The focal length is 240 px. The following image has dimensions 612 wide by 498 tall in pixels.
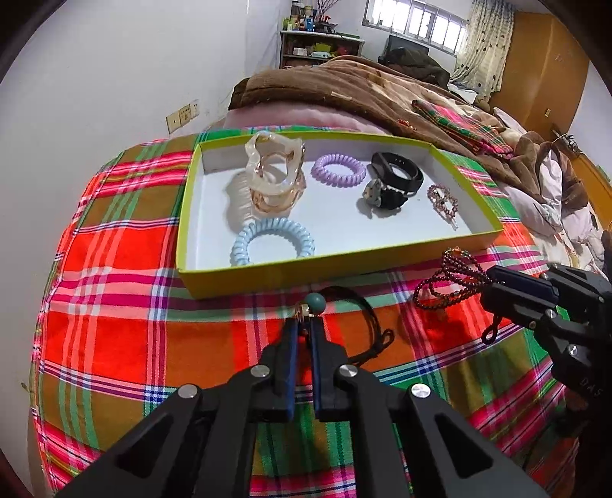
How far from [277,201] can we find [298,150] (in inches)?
1.88

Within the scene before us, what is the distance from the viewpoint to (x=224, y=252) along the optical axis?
0.523 feet

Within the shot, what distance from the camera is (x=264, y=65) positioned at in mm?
1377

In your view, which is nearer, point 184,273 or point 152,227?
point 184,273

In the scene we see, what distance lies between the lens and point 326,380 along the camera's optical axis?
0.08m

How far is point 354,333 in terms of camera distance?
0.14 metres

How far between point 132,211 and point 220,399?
195 millimetres

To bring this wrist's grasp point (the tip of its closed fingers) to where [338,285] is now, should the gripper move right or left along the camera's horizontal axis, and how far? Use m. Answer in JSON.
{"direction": "right", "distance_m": 0.024}

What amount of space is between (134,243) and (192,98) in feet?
3.83

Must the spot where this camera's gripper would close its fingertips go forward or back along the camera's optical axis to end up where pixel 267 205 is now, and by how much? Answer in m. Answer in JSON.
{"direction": "forward", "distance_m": 0.035}

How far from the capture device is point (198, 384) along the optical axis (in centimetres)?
11.0

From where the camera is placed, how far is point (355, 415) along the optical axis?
61 millimetres

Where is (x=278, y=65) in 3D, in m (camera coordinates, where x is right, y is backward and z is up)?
(-0.224, -1.585, 1.825)

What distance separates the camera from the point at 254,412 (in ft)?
0.22

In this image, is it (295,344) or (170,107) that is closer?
(295,344)

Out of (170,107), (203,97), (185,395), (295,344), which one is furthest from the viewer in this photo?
(203,97)

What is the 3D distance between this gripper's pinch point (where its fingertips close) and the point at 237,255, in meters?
0.06

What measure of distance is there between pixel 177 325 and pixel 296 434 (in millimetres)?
93

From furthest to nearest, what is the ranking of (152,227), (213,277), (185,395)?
(152,227), (213,277), (185,395)

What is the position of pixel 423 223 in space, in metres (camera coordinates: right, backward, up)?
(0.113, -0.197, 0.037)

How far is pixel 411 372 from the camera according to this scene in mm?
124

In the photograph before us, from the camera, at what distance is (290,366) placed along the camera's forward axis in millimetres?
83

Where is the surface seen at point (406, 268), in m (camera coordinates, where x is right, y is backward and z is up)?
(0.079, -0.169, -0.004)

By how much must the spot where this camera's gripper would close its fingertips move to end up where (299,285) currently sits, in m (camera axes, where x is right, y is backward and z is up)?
(-0.002, -0.021, 0.021)

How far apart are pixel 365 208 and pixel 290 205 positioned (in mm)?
70

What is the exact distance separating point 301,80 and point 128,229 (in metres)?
0.43

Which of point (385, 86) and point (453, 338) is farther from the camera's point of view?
point (385, 86)
